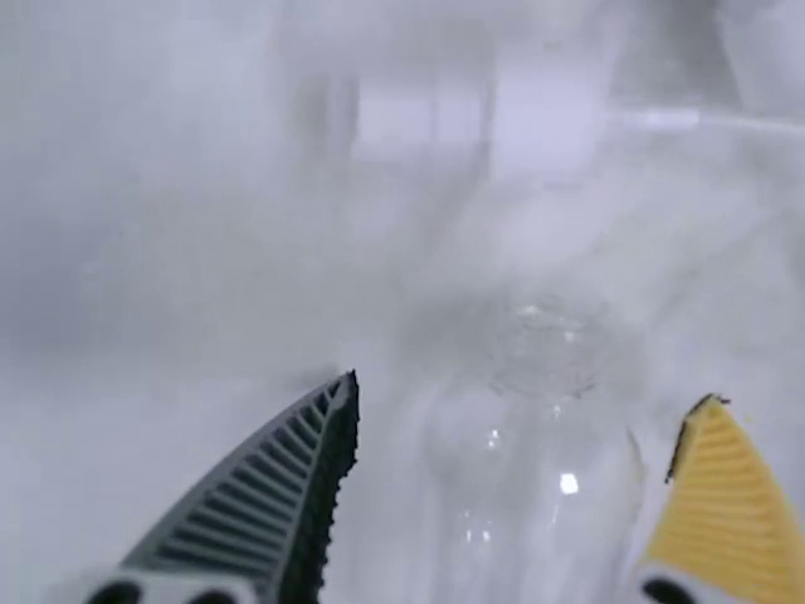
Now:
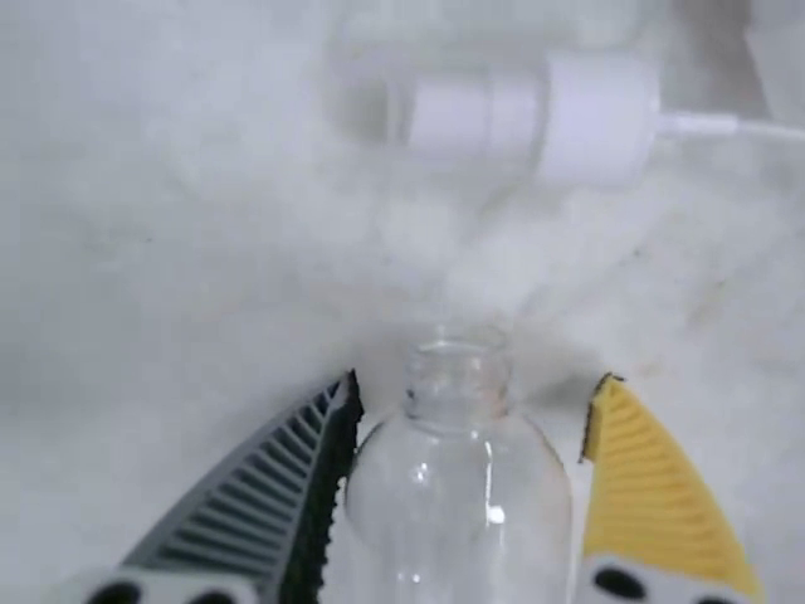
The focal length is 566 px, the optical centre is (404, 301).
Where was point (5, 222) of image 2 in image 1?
out of view
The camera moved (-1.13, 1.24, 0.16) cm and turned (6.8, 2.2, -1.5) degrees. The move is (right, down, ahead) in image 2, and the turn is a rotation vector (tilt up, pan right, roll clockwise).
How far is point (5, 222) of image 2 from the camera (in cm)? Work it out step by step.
Match in image 1: out of view, so can't triangulate
Estimated depth ≈ 12.1 cm
